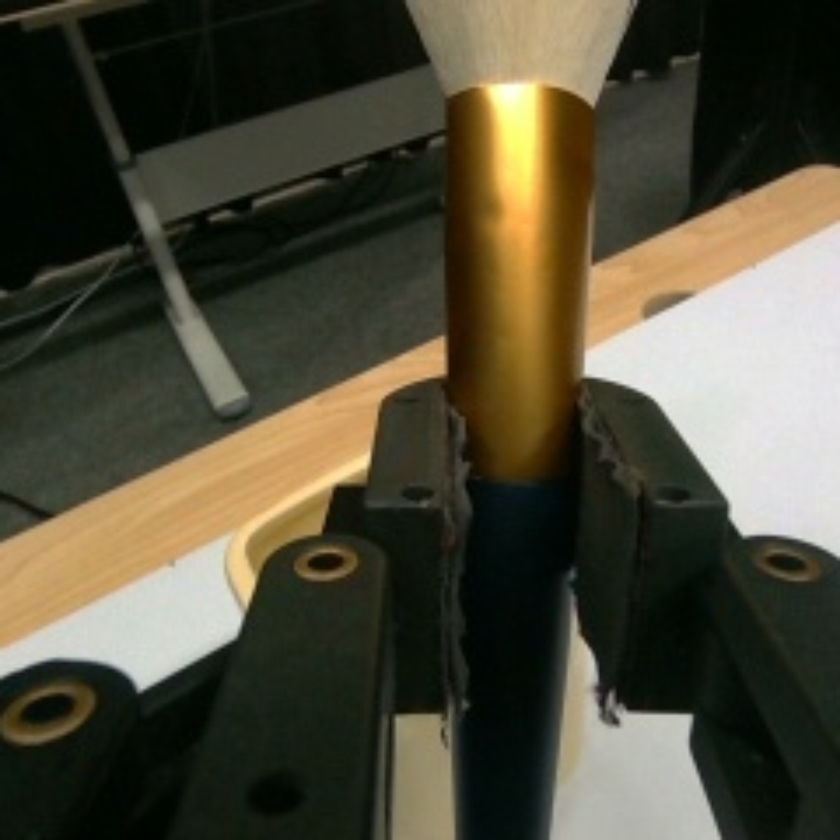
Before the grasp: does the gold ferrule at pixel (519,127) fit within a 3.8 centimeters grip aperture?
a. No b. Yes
b
